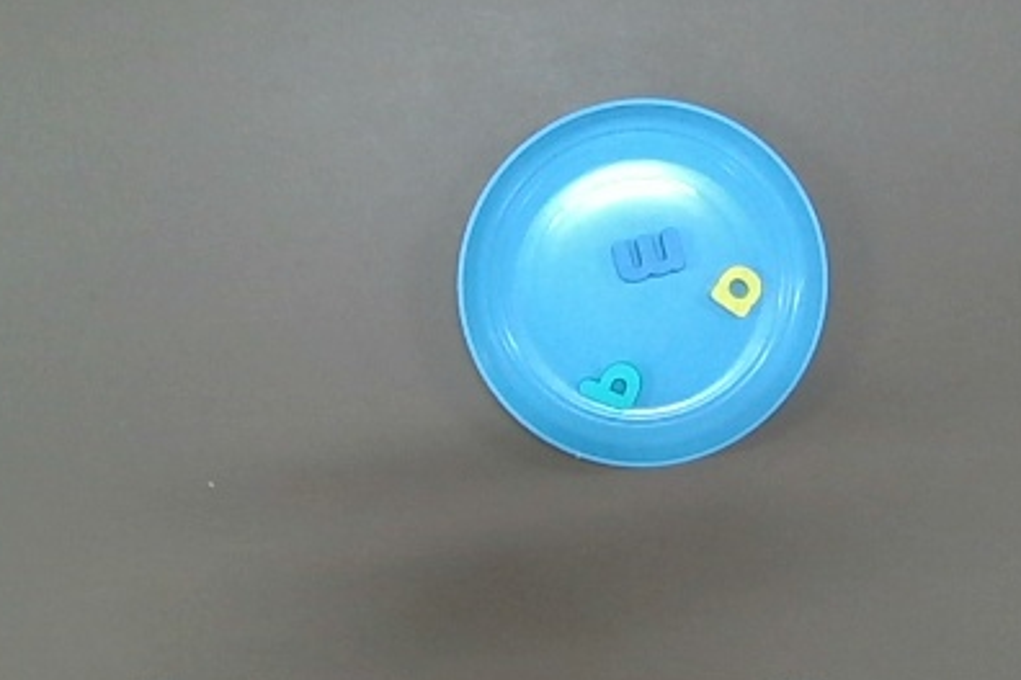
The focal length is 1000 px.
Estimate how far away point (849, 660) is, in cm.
58.1
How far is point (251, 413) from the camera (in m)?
0.565
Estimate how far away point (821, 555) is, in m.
0.574
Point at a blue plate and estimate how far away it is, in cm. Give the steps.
Position in the image: (645, 248)
Opposite edges: (460, 282), (826, 282)
Span in pixels = 826 − 460 = 366 px
Actual span ≈ 19.7 cm
Depth = focal length × actual span ÷ span in pixels = 1000 × 19.7 ÷ 366 = 53.8 cm
